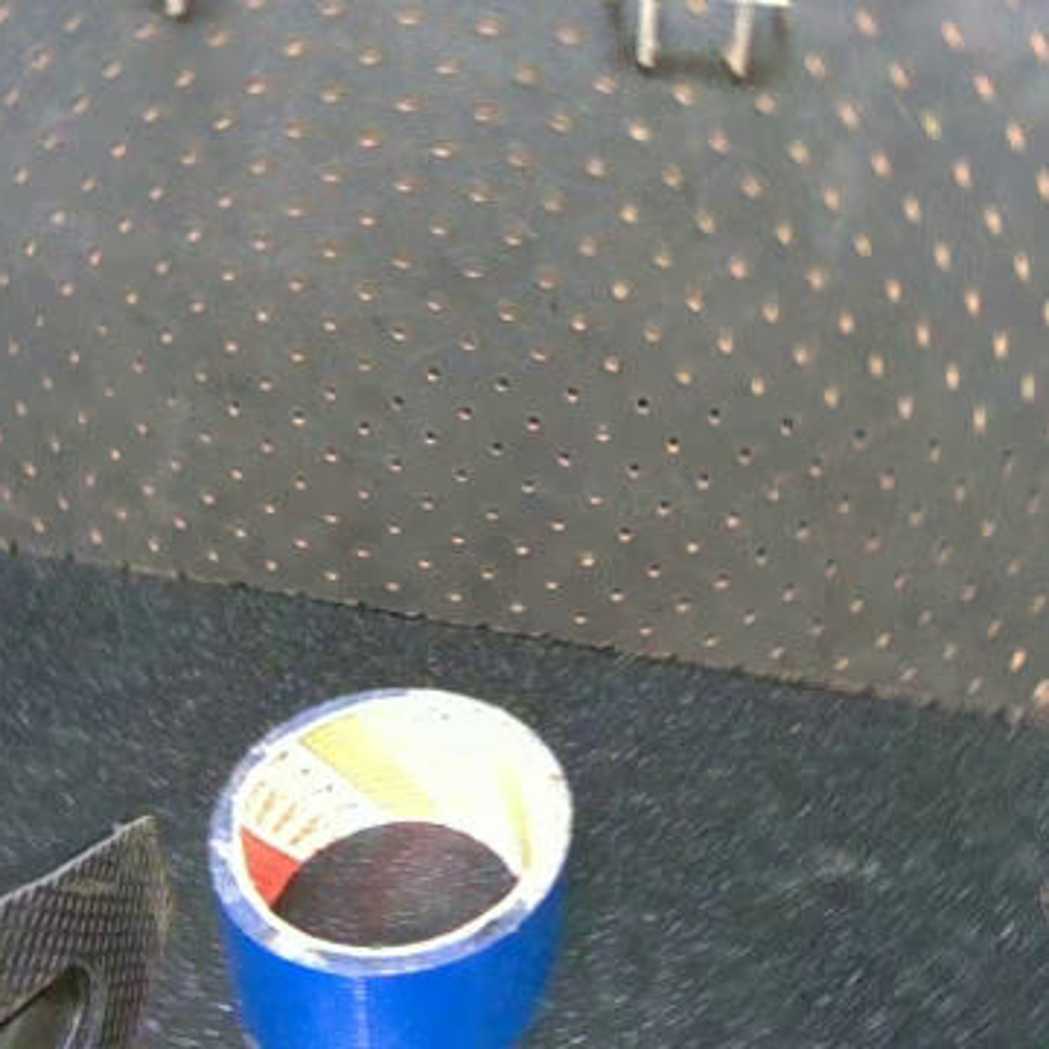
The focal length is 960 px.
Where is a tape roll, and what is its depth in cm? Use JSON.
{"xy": [412, 761], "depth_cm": 27.9}
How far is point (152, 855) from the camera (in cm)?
9.4
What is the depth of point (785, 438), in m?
0.334
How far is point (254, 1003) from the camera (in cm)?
21.7
